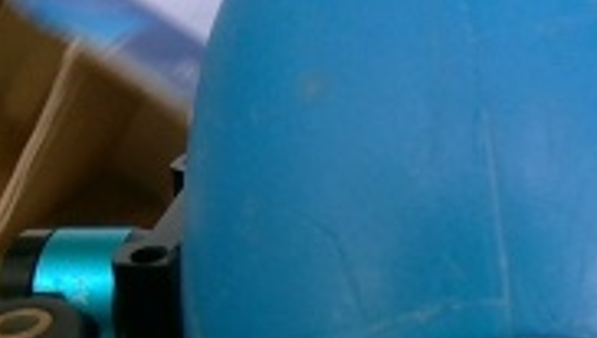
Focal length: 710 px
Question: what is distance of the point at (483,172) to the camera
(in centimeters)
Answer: 6.7 cm

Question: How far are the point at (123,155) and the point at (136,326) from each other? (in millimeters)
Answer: 353 mm

